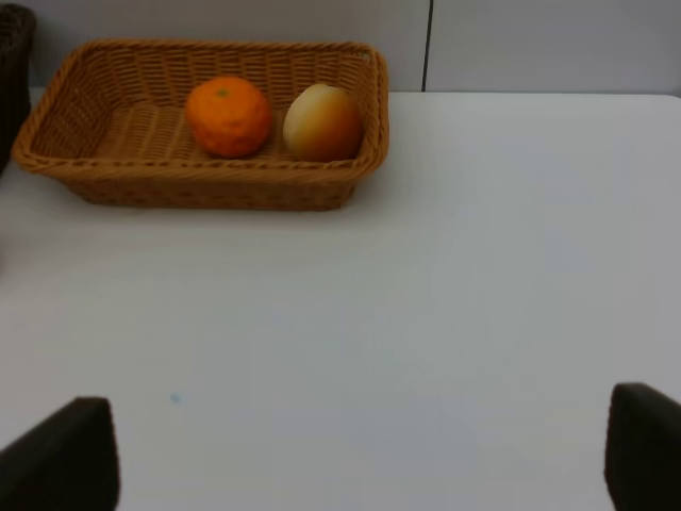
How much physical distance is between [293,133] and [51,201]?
225 millimetres

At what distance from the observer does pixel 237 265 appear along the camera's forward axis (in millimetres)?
515

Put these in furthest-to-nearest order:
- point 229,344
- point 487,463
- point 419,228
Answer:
point 419,228, point 229,344, point 487,463

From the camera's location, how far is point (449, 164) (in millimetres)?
603

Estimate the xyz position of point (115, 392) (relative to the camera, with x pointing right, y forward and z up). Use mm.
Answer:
(-150, 435, -89)

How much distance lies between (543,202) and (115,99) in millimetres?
426

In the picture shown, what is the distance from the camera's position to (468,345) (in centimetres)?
45.9

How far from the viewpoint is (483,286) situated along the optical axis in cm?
49.7

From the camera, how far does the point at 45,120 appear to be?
54.1cm

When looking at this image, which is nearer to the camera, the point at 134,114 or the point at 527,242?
the point at 527,242

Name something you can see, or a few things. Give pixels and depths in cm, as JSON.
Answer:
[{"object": "tan basket", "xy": [201, 191], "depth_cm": 52.9}, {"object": "apple-like fruit", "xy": [322, 122], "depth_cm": 52.5}, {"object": "tangerine", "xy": [229, 116], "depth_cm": 55.6}]

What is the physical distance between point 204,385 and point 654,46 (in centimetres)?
54.2

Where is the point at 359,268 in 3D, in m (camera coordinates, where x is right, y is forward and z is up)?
(0.016, 0.511, -0.007)

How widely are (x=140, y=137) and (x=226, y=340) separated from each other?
259 mm

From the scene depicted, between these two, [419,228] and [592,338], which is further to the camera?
[419,228]

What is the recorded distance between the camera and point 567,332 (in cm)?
46.6

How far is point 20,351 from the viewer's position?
18.09 inches

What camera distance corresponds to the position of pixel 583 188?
22.71 inches
